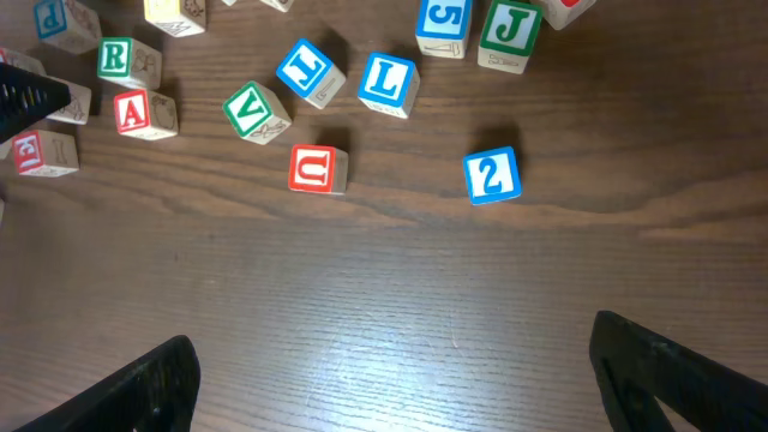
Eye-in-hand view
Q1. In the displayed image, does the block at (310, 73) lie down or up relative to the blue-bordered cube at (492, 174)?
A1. Up.

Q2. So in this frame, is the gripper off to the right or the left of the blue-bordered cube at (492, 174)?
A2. Left.

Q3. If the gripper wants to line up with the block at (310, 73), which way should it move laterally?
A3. Left.

